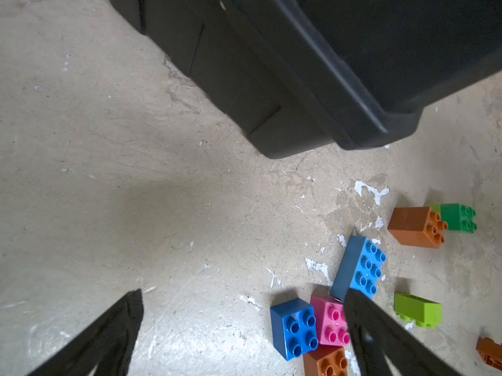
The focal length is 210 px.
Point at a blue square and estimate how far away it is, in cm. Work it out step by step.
Location: (293, 318)
Edges: (272, 331), (315, 326)
Apparent size = sqrt((315 - 272)^2 + (331 - 326)^2) = 43 px
True size: about 3.6 cm
Depth = focal length * true size / apparent size = 210 * 3.6 / 43 = 17.6 cm
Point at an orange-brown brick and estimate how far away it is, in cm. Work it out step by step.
Location: (417, 227)
Edges: (415, 246), (420, 207)
Apparent size = sqrt((420 - 415)^2 + (246 - 207)^2) = 39 px
True size: about 4.3 cm
Depth = focal length * true size / apparent size = 210 * 4.3 / 39 = 23.2 cm
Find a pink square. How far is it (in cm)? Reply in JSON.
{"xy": [331, 325], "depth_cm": 18.5}
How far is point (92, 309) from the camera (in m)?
0.135
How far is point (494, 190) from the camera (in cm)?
39.5
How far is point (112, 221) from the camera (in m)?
0.145
